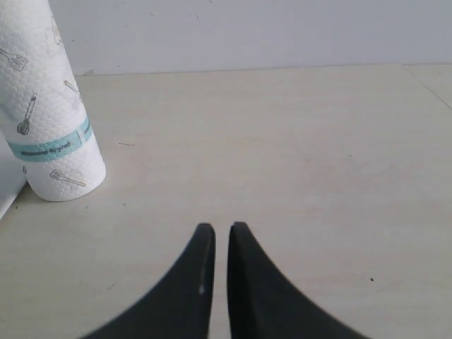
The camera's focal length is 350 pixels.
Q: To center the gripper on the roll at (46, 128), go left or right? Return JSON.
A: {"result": "left"}
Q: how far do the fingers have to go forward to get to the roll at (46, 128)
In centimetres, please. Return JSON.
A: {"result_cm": 22.1}
